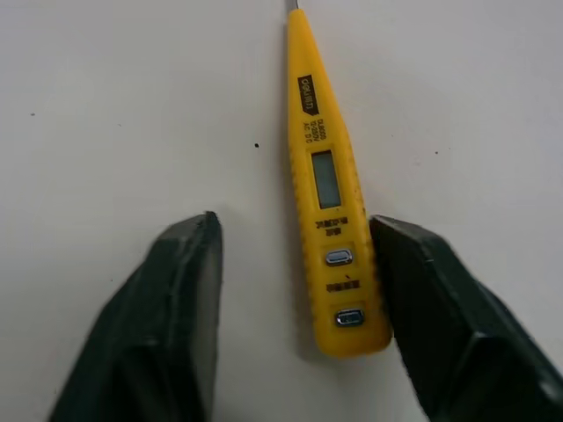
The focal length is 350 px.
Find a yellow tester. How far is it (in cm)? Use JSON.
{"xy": [353, 327], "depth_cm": 8.2}
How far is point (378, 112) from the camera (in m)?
0.110
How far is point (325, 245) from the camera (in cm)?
8.9
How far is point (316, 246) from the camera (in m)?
0.089
